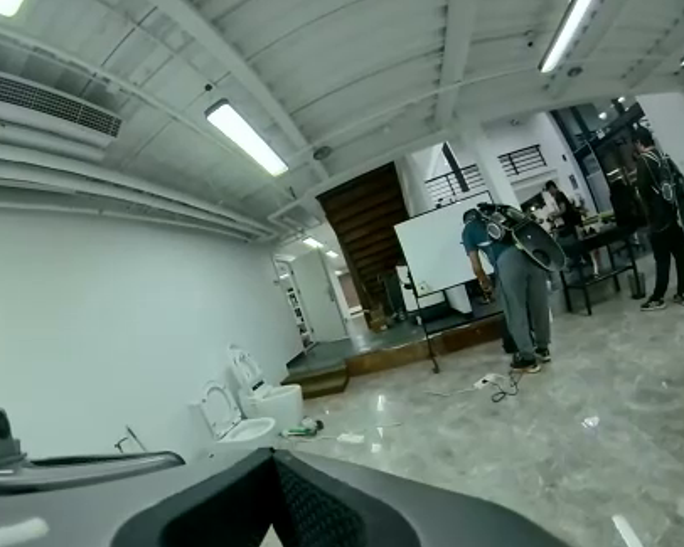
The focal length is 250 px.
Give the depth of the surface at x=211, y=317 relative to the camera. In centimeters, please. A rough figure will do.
255
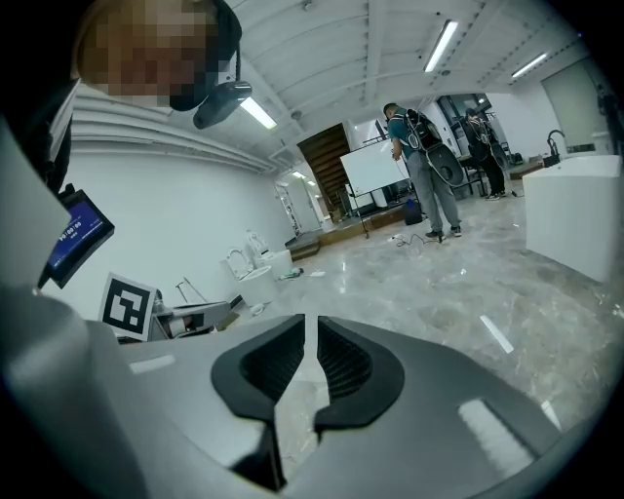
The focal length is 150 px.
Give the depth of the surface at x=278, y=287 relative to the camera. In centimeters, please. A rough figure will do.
208
